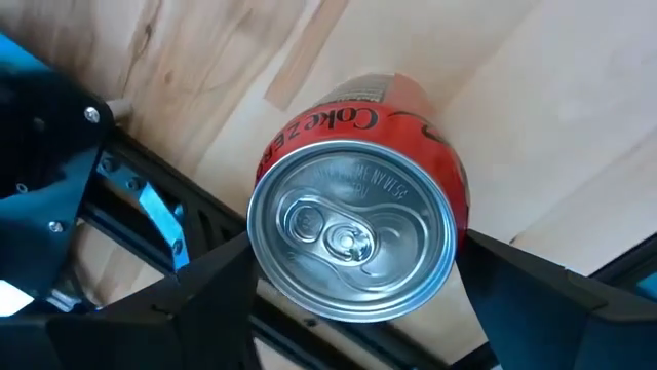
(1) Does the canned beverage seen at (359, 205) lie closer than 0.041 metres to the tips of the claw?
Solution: yes
